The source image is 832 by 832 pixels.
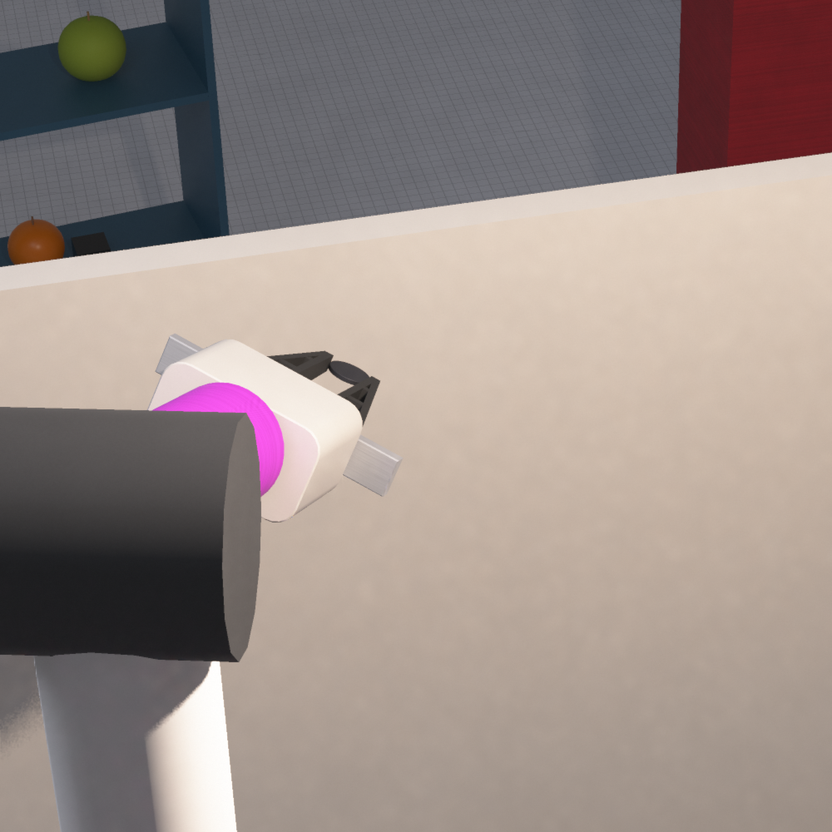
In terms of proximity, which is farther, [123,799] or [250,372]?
[250,372]

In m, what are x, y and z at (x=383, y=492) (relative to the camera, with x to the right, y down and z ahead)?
(-0.013, 0.030, 1.030)

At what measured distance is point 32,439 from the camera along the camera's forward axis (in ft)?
2.014

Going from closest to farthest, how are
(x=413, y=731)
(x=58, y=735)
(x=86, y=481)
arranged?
(x=86, y=481) < (x=58, y=735) < (x=413, y=731)

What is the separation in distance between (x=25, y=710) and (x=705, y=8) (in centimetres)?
109.7

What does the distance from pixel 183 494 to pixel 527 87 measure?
3219 mm

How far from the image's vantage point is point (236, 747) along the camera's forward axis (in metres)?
1.387

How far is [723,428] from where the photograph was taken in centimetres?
133.3

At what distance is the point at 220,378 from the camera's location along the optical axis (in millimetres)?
992

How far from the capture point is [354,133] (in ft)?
12.096

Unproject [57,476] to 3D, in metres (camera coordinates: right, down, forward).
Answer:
(-0.082, 0.014, 0.607)

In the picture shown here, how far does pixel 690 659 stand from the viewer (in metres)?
1.418

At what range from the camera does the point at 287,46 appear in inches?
153.71

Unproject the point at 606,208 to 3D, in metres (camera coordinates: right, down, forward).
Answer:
(0.090, -0.097, 1.242)

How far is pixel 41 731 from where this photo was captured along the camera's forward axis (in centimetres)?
135.3

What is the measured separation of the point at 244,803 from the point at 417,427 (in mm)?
251

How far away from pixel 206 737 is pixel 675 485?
2.355ft

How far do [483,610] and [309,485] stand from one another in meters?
0.391

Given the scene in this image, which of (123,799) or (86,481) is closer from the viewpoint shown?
(86,481)

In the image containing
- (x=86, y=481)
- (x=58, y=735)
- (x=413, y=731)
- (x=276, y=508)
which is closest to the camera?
(x=86, y=481)

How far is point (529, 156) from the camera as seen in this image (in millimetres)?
3621

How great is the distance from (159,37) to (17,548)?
236.8 cm

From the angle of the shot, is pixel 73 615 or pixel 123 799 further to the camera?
pixel 123 799
